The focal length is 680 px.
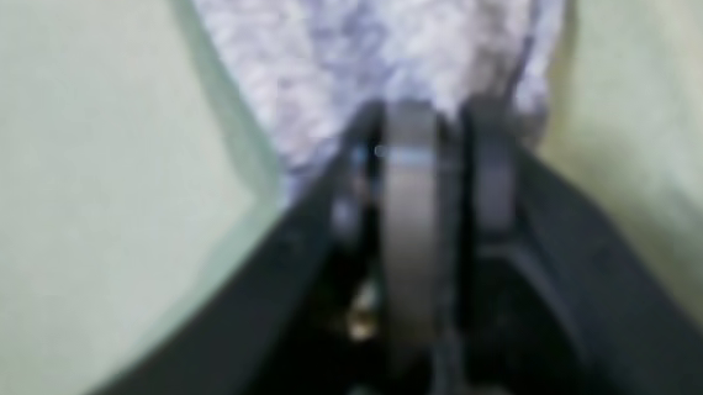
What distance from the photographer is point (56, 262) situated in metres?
0.121

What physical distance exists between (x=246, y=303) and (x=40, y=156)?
66 millimetres

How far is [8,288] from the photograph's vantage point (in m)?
0.121

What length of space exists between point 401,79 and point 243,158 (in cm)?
3.3

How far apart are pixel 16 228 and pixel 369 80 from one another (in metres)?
0.065

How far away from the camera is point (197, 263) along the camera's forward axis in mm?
122

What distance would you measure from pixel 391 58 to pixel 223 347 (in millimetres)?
60

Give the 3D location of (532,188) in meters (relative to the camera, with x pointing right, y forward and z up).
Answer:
(0.025, 0.089, 0.001)

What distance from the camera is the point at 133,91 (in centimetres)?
12.6

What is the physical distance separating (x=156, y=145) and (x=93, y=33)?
0.023 m

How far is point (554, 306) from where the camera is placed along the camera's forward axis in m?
0.073

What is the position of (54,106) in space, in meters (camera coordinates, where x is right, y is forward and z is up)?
(-0.051, 0.124, 0.016)

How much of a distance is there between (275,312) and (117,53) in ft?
0.240

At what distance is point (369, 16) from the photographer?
4.46 inches

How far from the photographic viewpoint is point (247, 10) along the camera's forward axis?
4.64 inches

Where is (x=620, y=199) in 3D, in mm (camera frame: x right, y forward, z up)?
(52, 125, 0)

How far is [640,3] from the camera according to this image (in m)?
0.130

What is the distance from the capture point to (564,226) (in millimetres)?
81
